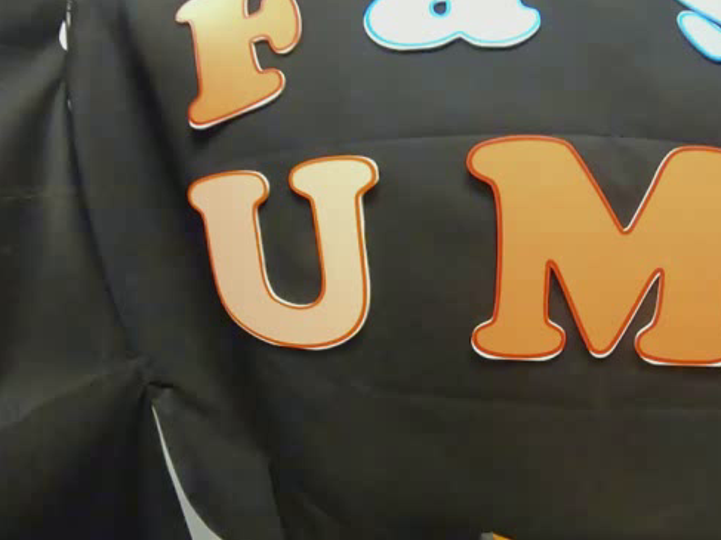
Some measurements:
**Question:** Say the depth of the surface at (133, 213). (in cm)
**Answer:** 80.2 cm

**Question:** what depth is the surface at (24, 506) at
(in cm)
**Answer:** 51.5 cm

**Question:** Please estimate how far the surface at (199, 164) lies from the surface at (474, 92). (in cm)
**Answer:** 43.7 cm

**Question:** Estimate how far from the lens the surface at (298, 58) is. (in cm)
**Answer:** 63.8 cm

